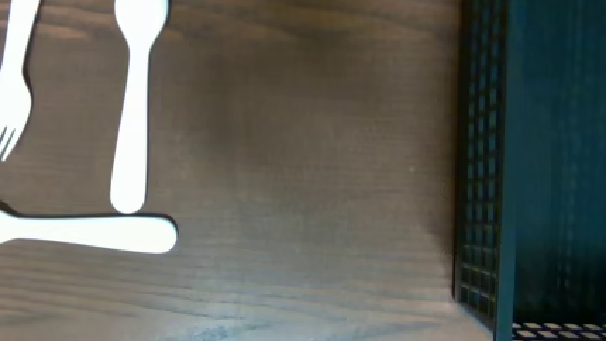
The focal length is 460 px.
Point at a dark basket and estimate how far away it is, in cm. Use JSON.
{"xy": [581, 251], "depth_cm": 29.1}
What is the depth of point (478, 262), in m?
0.25
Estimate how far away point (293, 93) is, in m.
0.29
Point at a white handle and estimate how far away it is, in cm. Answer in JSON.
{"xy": [141, 234], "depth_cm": 29.5}
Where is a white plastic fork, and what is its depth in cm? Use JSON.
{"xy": [10, 95], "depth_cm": 29.3}
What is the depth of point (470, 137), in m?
0.27
